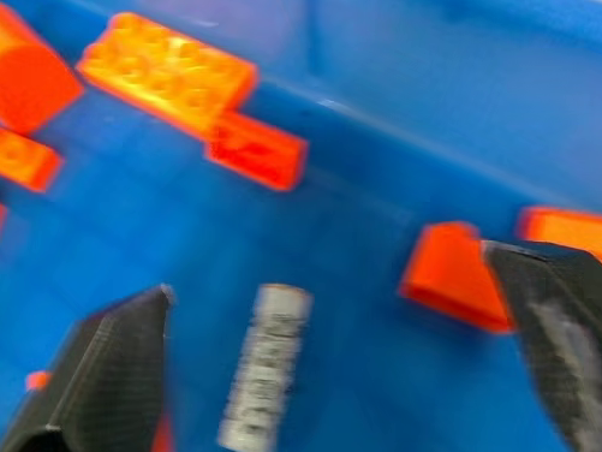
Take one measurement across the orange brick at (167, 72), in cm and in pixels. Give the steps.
Physical span ≈ 2.9 cm
Opposite edges: (148, 111), (185, 37)
Span in the image = √((185 − 148)² + (111 − 37)²) = 83 px
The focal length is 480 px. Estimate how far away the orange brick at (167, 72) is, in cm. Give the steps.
Depth = focal length × physical span ÷ span in the image = 480 × 2.9 ÷ 83 = 16.8 cm
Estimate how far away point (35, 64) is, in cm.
17.1
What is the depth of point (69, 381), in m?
0.07
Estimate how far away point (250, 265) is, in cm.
15.6
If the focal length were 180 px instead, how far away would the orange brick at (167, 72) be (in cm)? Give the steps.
Depth = focal length × physical span ÷ span in the image = 180 × 2.9 ÷ 83 = 6.3 cm
